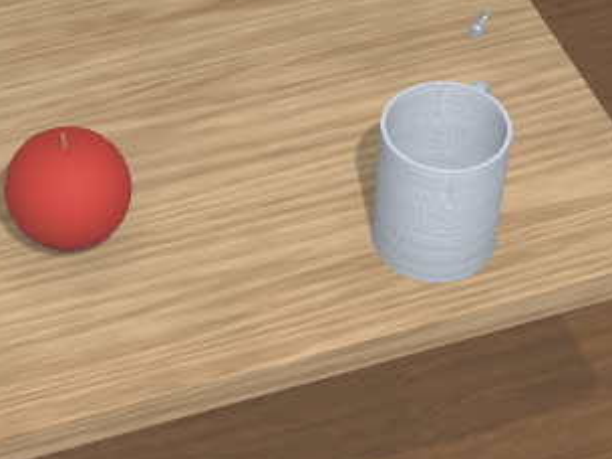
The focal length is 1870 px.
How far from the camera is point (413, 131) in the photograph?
1.17 m

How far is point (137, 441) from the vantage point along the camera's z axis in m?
1.89

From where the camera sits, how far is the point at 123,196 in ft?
3.75

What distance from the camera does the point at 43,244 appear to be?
114.5 centimetres

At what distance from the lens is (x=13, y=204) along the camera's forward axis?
3.729 ft
